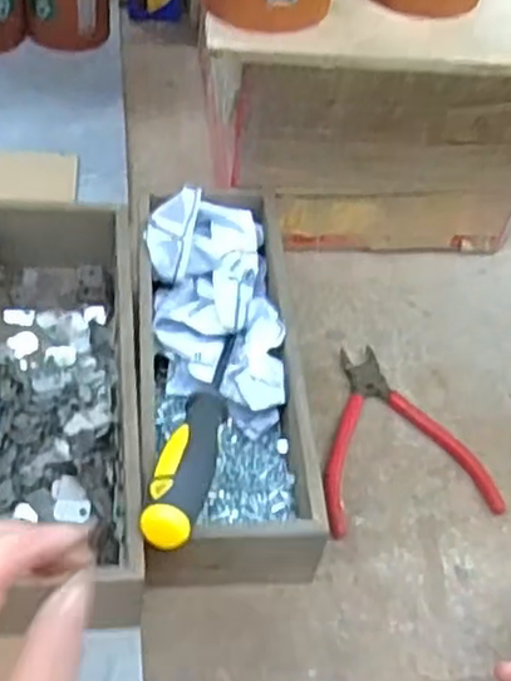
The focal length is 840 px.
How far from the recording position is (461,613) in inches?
19.37

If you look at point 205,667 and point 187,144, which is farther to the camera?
point 187,144

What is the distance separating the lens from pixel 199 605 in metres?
0.477

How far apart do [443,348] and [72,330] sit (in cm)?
26.8

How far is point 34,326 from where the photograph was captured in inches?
22.53

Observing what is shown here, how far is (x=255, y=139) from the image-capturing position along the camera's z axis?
590 mm

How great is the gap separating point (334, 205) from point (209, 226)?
0.104 m

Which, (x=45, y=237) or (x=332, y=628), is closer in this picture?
(x=332, y=628)

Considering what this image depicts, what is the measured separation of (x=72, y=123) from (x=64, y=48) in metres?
0.112

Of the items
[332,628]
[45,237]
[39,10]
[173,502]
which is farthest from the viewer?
[39,10]

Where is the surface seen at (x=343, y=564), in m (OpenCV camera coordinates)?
(0.052, 0.134, 0.502)

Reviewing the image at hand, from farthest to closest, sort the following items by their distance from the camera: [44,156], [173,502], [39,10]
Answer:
[39,10], [44,156], [173,502]

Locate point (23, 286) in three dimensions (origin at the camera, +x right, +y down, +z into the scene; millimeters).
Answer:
(-165, -38, 595)

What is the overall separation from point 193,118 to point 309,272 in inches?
8.05

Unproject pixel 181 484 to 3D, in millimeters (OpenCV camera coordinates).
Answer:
(-38, 74, 429)

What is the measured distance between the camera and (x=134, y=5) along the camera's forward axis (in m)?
0.857

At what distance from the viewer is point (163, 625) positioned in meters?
0.467

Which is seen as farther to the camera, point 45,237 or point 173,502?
point 45,237

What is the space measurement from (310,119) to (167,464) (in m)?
0.273

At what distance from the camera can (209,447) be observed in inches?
18.19

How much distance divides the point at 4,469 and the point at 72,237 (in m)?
0.182

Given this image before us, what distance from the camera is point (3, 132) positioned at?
0.733m

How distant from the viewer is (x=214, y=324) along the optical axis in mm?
543
